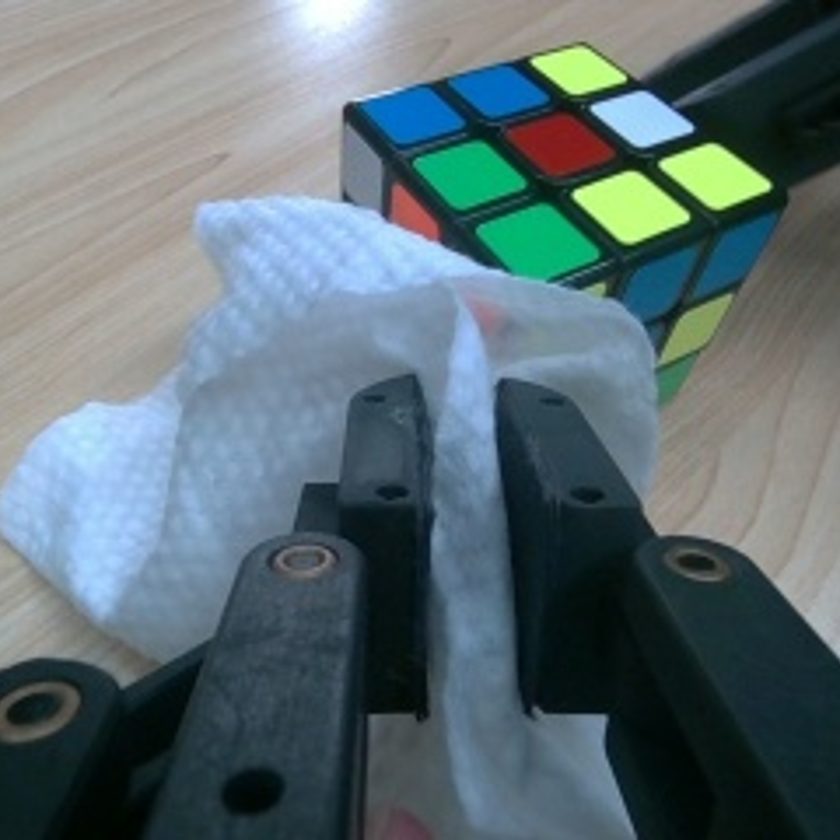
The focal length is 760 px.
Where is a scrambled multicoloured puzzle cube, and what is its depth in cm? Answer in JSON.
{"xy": [526, 159], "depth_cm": 12.5}
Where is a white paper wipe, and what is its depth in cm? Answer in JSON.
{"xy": [460, 316], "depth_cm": 8.8}
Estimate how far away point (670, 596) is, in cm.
6.1
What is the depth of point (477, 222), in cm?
11.6
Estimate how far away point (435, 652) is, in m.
0.08
